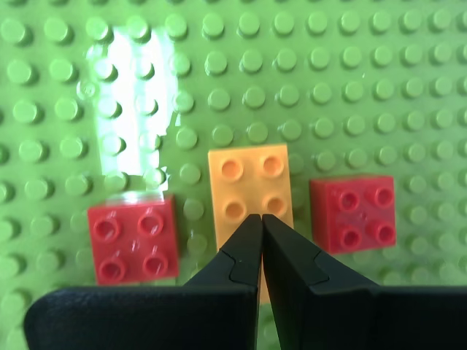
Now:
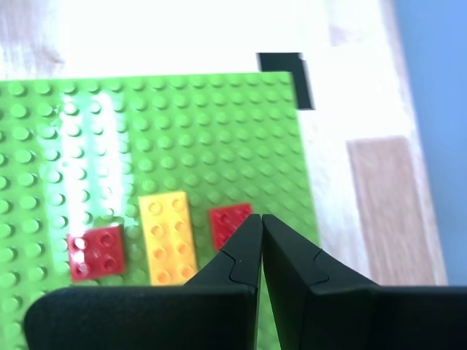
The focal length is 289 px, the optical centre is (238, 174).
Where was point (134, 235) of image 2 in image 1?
[195, 216]
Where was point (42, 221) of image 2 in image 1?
[55, 181]
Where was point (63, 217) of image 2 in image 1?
[86, 178]
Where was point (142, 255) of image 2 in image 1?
[207, 246]
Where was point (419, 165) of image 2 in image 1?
out of view
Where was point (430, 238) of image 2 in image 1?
out of view
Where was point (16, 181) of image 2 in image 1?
[11, 114]
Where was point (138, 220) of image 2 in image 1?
[202, 190]
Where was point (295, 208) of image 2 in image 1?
[452, 189]
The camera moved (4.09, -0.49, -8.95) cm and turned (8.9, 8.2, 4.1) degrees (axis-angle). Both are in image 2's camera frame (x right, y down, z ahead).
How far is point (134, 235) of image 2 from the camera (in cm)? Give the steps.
In image 1: (195, 216)
Lens distortion: small
Corrected for the turn = (195, 216) rotated by (-8.9, -8.2, -4.1) degrees = (154, 270)
Disparity in y = 270 − 235 = 35 px
Pixels from centre = 270 − 174 = 96 px
Depth = (focal length × move down − pixels from centre × move ahead) / disparity = (289 × (-0.49) − 96 × (-8.95)) / 35 = (-141.61 − (-859.2)) / 35 = 717.59 / 35 = 20.5 cm
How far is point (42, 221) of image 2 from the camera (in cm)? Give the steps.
In image 1: (55, 181)
Lens distortion: small
Corrected for the turn = (55, 181) rotated by (-8.9, -8.2, -4.1) degrees = (-11, 246)
Disparity in x = -11 − 42 = -53 px
Pixels from centre = -11 − 238 = -249 px
Depth = (focal length × move right − pixels from centre × move ahead) / disparity = (289 × 4.09 − (-249) × (-8.95)) / (-53) = (1182.01 − 2228.55) / (-53) = -1046.54 / (-53) = 19.7 cm
